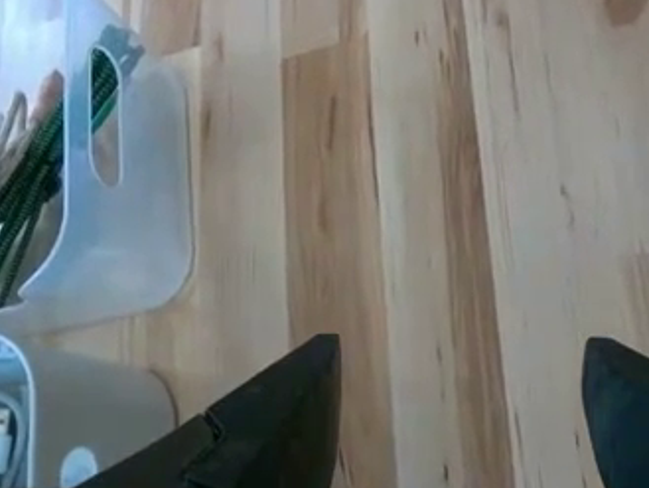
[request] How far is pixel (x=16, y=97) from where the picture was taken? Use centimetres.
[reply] ~30.2 centimetres
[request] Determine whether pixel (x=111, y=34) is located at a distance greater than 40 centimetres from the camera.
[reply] no
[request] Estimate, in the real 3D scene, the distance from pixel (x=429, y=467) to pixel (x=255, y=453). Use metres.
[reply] ~0.184 metres
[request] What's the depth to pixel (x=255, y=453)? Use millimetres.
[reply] ~67 millimetres
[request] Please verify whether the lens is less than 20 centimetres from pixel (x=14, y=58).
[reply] no
